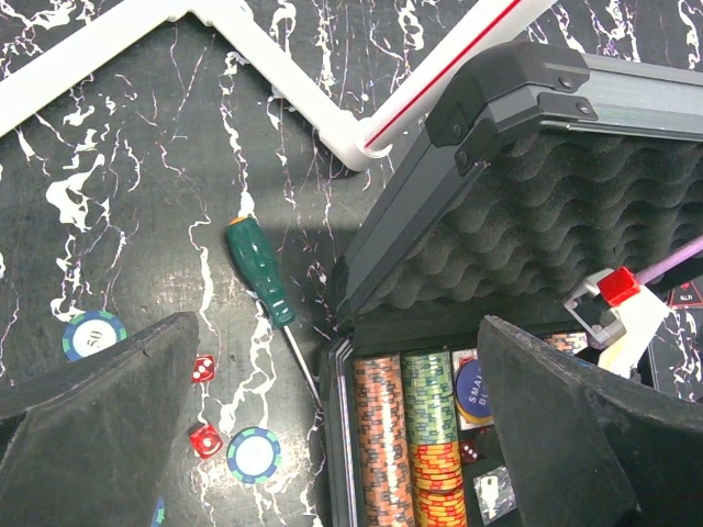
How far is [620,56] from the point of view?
577 millimetres

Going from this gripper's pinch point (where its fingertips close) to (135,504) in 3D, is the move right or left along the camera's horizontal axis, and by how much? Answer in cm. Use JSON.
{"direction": "left", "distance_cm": 4.4}

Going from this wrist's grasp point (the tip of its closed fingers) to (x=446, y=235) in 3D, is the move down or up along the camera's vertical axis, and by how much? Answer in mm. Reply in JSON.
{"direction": "up", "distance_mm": 35}

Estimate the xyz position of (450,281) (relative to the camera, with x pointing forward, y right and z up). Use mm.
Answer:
(323, 67, -12)

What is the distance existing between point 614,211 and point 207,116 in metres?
0.300

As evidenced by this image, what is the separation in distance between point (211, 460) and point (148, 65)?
304 millimetres

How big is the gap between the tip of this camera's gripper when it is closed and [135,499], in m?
0.071

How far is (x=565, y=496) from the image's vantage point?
92 millimetres

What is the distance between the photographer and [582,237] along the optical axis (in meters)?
0.325

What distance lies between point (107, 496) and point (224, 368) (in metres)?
0.268

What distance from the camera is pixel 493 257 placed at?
0.310 m

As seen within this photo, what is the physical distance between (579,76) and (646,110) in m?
0.032

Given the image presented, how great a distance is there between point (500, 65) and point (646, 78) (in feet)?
0.244

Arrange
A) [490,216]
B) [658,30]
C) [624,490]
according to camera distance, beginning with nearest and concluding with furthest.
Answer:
[624,490]
[490,216]
[658,30]

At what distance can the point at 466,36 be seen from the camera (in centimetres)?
24.0

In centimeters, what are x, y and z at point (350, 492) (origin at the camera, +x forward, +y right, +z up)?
(32.7, 0.0, -15.9)

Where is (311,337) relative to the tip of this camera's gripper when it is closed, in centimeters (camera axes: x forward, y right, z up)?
(23.3, -2.7, -4.1)

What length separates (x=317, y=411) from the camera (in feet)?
1.232

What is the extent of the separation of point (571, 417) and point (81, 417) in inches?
3.54

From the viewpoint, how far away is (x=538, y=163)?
0.215 meters

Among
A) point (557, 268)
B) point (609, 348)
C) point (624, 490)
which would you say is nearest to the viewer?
point (624, 490)

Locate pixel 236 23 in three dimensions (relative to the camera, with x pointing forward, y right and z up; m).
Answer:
(0.376, -0.091, 0.191)

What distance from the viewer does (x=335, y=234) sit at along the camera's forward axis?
1.323ft

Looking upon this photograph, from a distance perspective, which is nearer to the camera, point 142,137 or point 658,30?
point 142,137

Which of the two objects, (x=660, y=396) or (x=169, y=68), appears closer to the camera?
(x=660, y=396)

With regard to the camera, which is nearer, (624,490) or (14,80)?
(624,490)

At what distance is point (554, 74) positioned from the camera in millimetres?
179
